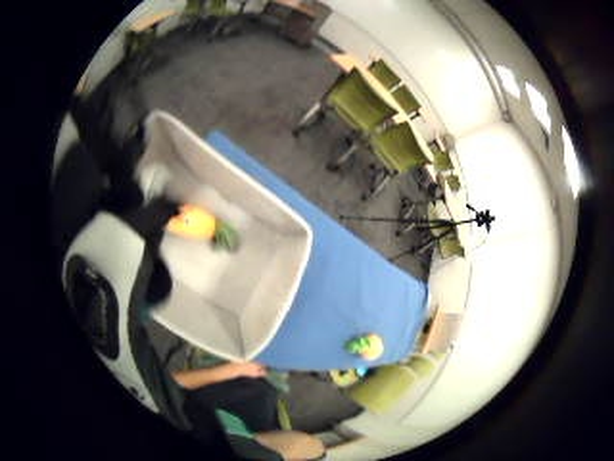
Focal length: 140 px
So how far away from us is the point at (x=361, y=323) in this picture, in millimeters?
402
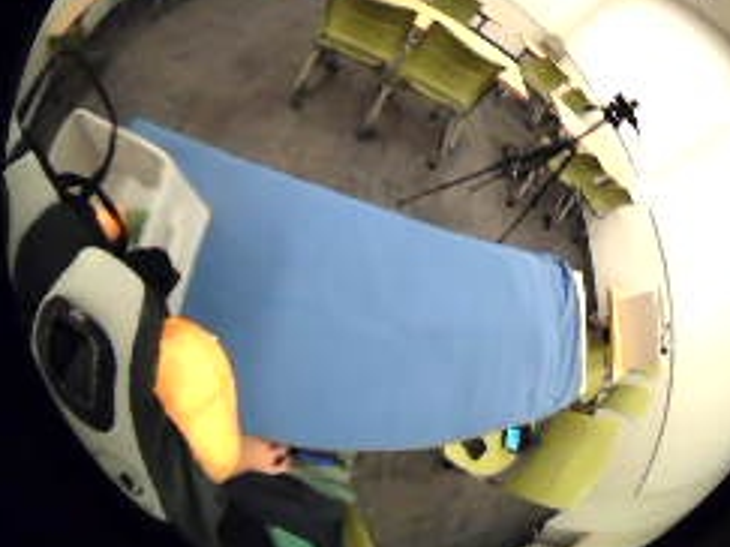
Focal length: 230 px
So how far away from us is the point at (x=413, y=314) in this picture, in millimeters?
417
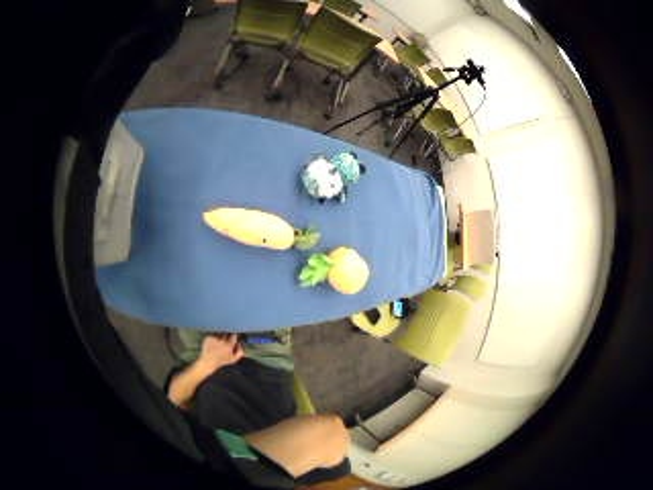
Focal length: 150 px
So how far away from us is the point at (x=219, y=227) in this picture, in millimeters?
196
